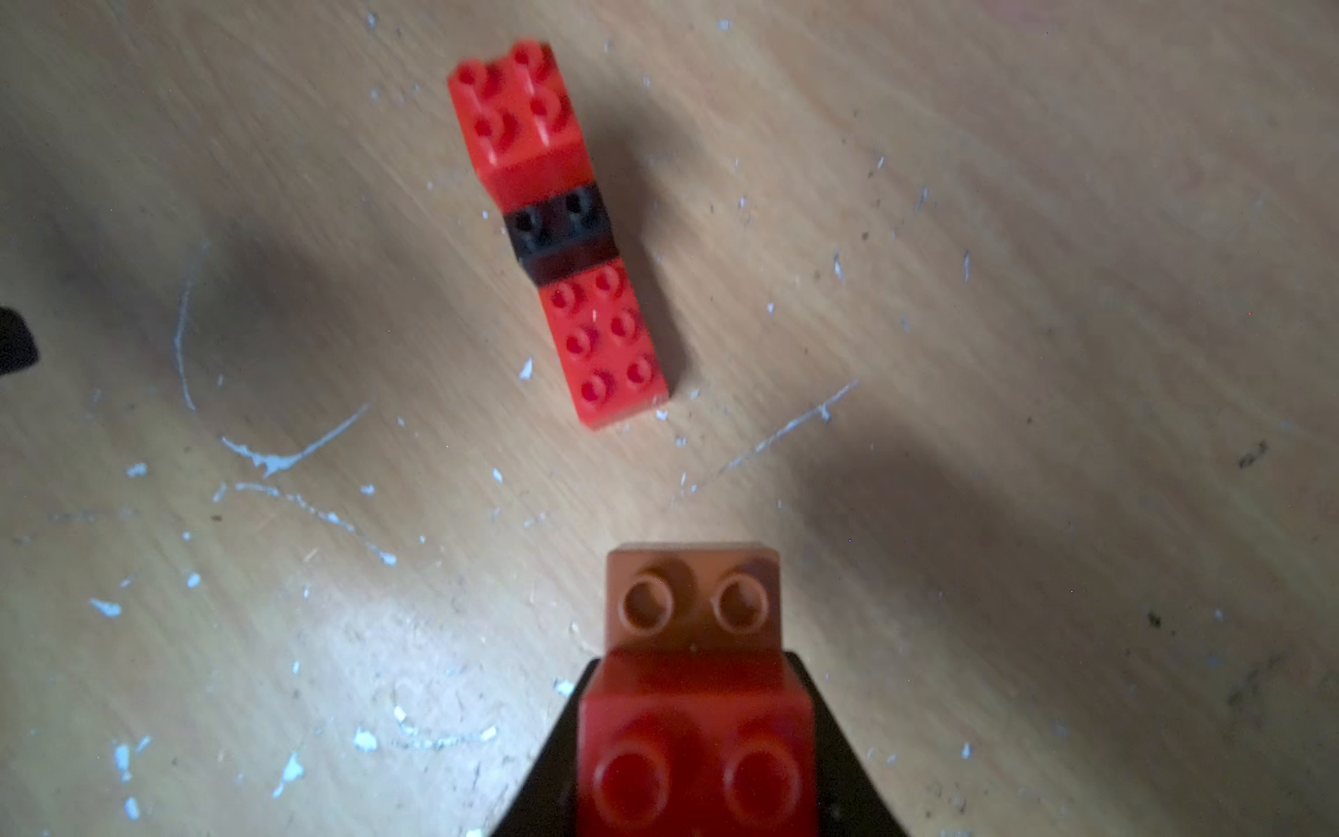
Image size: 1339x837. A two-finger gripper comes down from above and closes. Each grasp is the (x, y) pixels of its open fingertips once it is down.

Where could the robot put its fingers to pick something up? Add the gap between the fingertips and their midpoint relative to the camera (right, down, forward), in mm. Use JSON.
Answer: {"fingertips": [[488, 252], [632, 213]], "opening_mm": 49, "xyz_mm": [-38, -56, 155]}

